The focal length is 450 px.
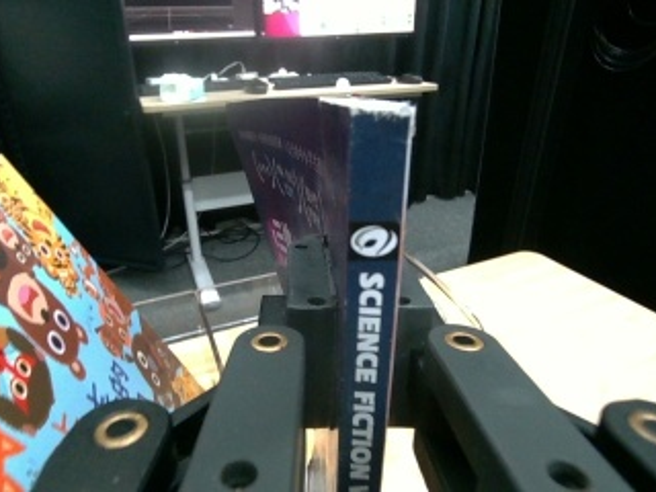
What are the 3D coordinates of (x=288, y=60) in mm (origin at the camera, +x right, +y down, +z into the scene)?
(-172, -784, 1864)

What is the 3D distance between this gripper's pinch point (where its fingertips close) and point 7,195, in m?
0.203

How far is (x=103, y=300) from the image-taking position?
0.884 ft

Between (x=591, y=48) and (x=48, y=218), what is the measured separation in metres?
1.591

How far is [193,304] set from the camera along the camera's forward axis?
349 millimetres

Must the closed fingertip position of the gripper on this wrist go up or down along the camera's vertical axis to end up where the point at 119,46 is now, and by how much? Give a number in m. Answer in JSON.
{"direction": "up", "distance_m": 0.605}

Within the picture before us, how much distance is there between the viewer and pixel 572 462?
5.0cm

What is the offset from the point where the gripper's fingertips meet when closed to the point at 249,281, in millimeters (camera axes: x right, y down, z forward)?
(-68, 23, 249)

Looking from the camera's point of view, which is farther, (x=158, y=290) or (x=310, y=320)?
(x=158, y=290)

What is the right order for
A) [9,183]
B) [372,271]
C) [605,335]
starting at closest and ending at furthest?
1. [372,271]
2. [9,183]
3. [605,335]

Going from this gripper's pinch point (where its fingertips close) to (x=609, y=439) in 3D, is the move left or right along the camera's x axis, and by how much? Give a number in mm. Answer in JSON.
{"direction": "right", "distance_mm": 32}

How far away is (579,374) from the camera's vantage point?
1.487 feet

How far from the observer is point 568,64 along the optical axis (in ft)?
4.481

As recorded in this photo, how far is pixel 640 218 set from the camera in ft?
4.467

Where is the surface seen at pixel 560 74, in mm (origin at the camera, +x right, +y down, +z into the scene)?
(687, -508, 1364)

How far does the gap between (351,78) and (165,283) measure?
3.559ft

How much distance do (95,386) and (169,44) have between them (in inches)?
65.60

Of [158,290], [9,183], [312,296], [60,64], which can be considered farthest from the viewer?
[158,290]

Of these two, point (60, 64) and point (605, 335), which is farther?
point (60, 64)

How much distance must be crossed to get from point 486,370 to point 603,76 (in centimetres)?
163.3

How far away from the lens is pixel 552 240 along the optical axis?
5.329ft

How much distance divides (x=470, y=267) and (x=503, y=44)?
0.990 meters

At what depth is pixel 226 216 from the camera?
2.223 meters

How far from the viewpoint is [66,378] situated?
0.185m

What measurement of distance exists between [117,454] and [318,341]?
0.130ft

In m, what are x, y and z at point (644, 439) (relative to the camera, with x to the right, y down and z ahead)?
(0.037, 0.023, 0.055)

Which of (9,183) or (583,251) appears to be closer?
(9,183)
